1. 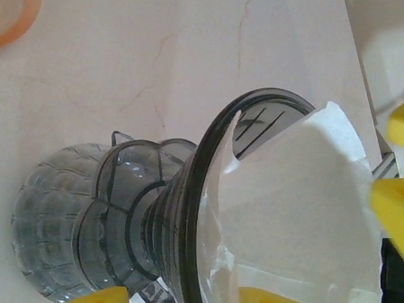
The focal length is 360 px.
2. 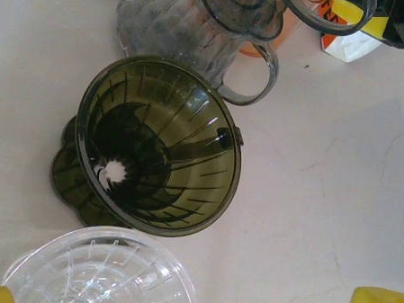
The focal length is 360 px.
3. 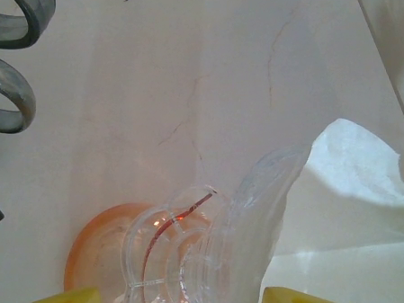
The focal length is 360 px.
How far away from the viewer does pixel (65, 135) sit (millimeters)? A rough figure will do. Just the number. 253
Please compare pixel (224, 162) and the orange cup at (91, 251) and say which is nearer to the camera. orange cup at (91, 251)
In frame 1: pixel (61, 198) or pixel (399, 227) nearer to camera pixel (399, 227)
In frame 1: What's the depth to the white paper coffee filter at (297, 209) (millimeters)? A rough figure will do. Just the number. 153
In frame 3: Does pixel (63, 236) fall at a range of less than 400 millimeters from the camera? Yes.
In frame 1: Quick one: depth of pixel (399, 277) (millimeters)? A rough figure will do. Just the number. 375
